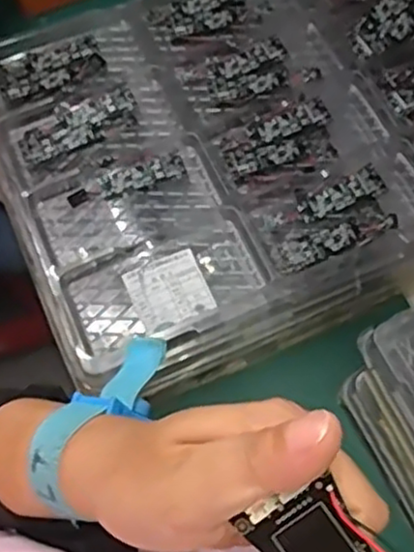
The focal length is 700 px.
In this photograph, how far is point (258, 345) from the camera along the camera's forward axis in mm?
652

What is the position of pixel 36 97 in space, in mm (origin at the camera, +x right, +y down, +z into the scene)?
(-177, -184, 755)

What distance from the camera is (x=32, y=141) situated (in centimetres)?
72.2

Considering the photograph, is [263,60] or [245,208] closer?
[245,208]

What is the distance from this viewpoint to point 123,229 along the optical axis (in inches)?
26.54

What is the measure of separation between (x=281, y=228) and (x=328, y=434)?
1.609 feet

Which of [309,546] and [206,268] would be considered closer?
[309,546]

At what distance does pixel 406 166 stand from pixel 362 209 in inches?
2.71

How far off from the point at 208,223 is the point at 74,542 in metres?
0.406

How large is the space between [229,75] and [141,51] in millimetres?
105

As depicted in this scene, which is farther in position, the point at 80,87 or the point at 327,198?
the point at 80,87

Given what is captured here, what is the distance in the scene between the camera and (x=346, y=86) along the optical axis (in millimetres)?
732

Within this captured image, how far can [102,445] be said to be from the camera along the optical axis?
238mm

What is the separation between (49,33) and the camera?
79.9 cm

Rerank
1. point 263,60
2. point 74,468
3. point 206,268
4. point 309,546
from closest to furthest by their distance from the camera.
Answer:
point 309,546
point 74,468
point 206,268
point 263,60

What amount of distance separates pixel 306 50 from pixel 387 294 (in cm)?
27.9

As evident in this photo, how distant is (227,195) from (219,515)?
1.651 ft

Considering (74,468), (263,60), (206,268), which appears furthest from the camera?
(263,60)

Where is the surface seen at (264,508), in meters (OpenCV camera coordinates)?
(0.016, 0.066, 0.192)

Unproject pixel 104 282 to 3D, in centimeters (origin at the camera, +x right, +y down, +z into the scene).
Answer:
(-9.3, 0.7, 64.8)

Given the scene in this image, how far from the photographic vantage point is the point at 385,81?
0.730 metres

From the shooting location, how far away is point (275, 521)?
194mm

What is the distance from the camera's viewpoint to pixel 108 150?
0.715 meters
